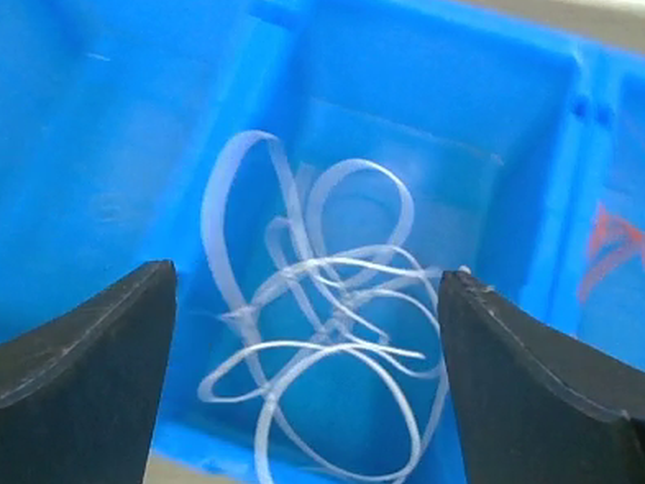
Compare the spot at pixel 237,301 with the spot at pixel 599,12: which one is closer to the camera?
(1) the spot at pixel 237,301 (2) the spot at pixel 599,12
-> 1
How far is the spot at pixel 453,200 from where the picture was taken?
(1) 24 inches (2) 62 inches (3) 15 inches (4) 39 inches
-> 3
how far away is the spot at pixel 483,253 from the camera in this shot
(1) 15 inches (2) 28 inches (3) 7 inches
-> 1
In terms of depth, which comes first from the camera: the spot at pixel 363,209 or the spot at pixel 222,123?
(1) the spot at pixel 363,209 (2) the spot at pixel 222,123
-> 2
